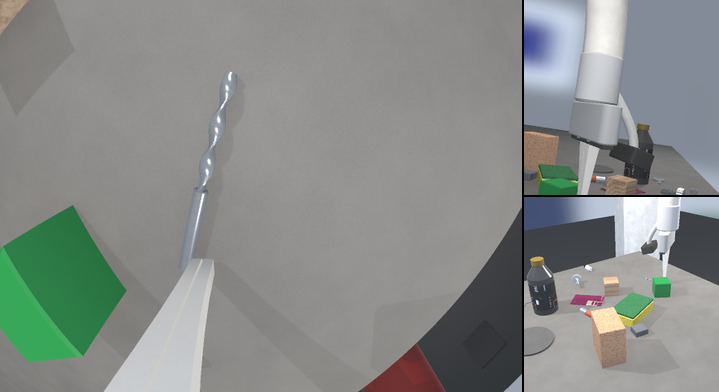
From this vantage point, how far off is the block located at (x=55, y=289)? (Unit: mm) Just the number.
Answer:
68
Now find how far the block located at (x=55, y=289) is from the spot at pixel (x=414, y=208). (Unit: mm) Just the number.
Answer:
134
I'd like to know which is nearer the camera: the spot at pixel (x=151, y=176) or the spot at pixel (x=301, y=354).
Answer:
spot at pixel (x=151, y=176)
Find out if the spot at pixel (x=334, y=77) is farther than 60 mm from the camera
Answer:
Yes
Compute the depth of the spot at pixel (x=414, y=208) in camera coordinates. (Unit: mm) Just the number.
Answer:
96
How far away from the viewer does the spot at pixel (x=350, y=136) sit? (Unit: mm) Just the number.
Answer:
88
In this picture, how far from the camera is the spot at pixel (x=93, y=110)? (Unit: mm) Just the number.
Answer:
84
